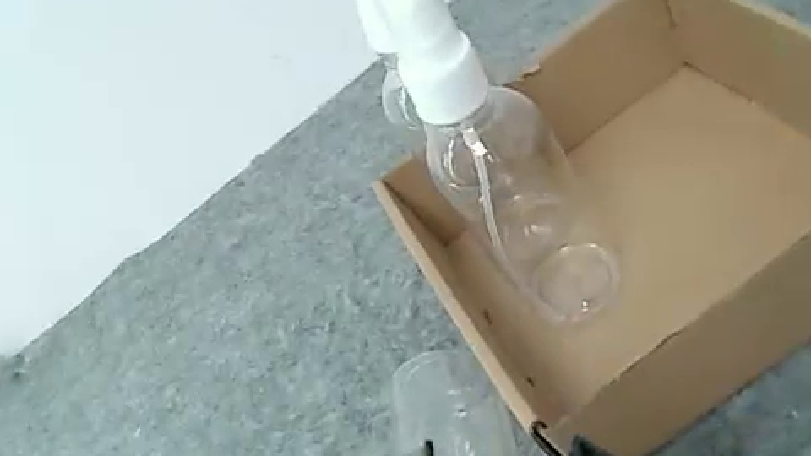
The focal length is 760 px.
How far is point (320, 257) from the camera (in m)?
0.400
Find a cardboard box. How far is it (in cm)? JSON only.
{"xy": [767, 168], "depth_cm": 30.0}
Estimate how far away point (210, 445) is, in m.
0.358
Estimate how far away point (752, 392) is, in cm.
25.5
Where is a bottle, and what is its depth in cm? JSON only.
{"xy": [497, 159], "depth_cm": 24.1}
